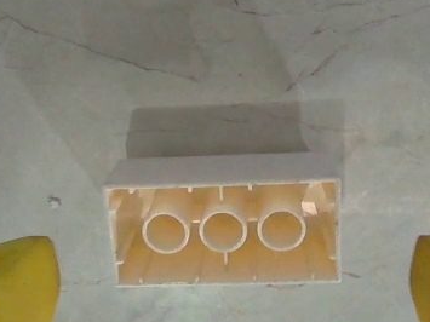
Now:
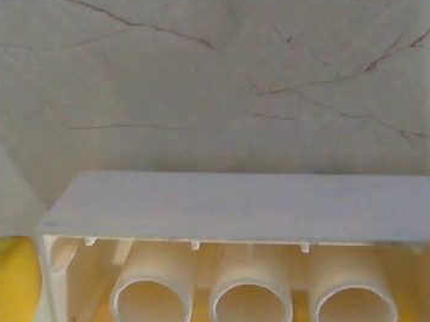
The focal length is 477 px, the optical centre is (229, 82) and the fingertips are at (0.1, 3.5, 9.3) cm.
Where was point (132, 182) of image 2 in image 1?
[150, 163]
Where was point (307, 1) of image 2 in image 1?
[248, 52]
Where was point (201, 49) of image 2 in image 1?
[189, 82]
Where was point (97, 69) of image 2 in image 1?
[127, 97]
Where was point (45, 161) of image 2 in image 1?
[95, 156]
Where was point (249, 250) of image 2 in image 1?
[221, 192]
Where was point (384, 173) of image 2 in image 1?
[304, 152]
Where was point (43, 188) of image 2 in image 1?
[93, 174]
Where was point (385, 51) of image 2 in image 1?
[296, 79]
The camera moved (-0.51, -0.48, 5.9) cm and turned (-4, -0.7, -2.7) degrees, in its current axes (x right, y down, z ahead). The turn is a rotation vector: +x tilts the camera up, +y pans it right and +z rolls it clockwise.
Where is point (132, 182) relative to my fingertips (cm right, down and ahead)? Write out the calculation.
Match in image 1: (150, 163)
Lens distortion: small
Without the rotation = (150, 163) rotated by (4, 0.7, 2.7) degrees = (154, 125)
Disparity in y = 125 - 182 = -57 px
Pixels from centre = 125 - 82 = 43 px
Depth = (focal length * move down - pixels from centre * move ahead) / disparity = (477 * (-0.48) - 43 * 5.9) / (-57) = (-228.96 - 253.7) / (-57) = -482.66 / (-57) = 8.5 cm
Right of the camera = (x - centre x) * depth / focal length = (132 - 229) * 8.5 / 477 = -1.7 cm
Down from the camera = (y - centre y) * depth / focal length = (182 - 82) * 8.5 / 477 = 1.8 cm
Offset = (right, down, depth) - fingertips = (-1.7, 1.8, 8.5) - (0.1, 3.5, 9.3) = (-1.8, -1.7, -0.8) cm
Between the fingers? no
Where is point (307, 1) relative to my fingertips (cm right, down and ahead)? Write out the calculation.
Match in image 1: (248, 52)
Lens distortion: small
Without the rotation = (248, 52) rotated by (4, 0.7, 2.7) degrees = (256, 19)
Disparity in x = 256 - 307 = -51 px
Pixels from centre = 256 - 229 = 27 px
Depth = (focal length * move right - pixels from centre * move ahead) / disparity = (477 * (-0.51) - 27 * 5.9) / (-51) = (-243.27 - 159.3) / (-51) = -402.57 / (-51) = 7.9 cm
Right of the camera = (x - centre x) * depth / focal length = (307 - 229) * 7.9 / 477 = 1.3 cm
Down from the camera = (y - centre y) * depth / focal length = (1 - 82) * 7.9 / 477 = -1.3 cm
Offset = (right, down, depth) - fingertips = (1.3, -1.3, 7.9) - (0.1, 3.5, 9.3) = (1.2, -4.8, -1.4) cm
Between the fingers? no
